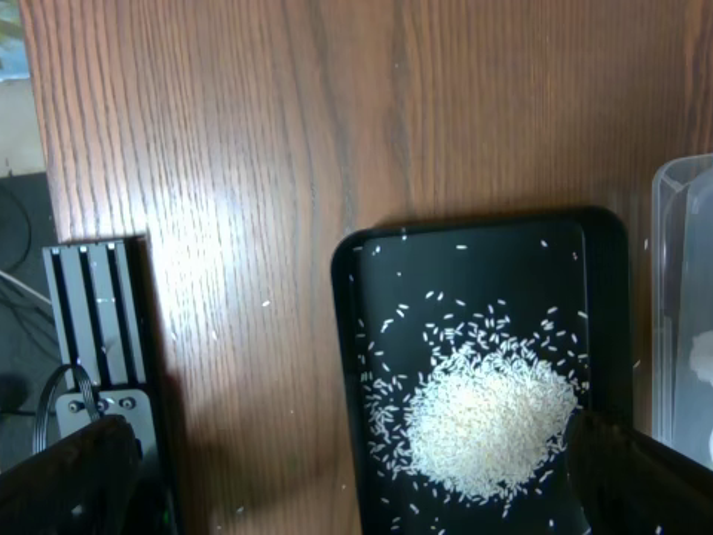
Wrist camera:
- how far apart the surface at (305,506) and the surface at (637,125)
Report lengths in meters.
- about 0.372 meters
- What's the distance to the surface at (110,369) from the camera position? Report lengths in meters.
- about 0.342 meters
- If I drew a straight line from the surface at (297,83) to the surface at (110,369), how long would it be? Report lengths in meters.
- about 0.243 meters
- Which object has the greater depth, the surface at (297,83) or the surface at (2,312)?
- the surface at (2,312)
